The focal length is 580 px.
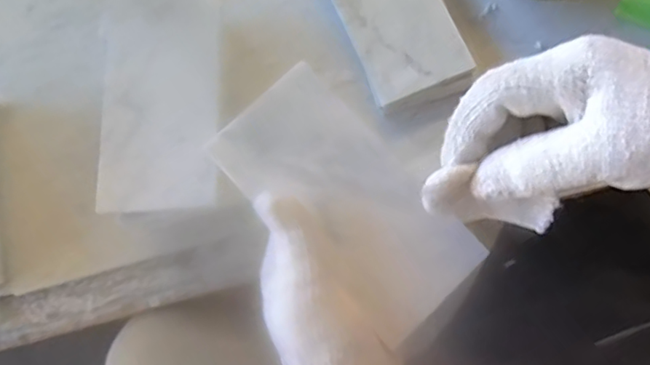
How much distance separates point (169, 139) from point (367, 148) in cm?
13.1

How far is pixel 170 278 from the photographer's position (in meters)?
0.448

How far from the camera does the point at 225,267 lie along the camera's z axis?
1.432ft

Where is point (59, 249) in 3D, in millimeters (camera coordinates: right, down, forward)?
(-204, 52, 450)

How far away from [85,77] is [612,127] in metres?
0.397

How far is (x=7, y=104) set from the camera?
0.475 m

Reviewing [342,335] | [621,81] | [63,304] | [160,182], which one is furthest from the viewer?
[63,304]

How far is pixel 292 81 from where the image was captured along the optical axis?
0.326 metres

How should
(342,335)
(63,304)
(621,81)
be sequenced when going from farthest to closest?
(63,304), (342,335), (621,81)

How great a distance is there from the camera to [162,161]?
366 mm

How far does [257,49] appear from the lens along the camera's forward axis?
1.466 feet

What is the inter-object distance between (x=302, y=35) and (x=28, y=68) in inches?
9.16

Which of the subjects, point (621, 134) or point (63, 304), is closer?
point (621, 134)

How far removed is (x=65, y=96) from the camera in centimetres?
47.3

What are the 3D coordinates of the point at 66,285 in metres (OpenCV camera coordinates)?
(-0.201, 0.080, 0.455)

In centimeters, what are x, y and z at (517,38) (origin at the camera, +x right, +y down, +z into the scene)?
(15.7, -11.7, 46.2)

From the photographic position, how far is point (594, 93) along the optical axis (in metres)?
0.254

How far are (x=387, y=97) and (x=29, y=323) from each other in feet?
1.064

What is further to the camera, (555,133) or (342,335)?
(342,335)

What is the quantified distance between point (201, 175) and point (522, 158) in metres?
0.194

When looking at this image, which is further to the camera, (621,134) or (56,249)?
(56,249)

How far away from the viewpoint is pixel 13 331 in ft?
1.481

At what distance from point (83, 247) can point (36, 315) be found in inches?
2.48
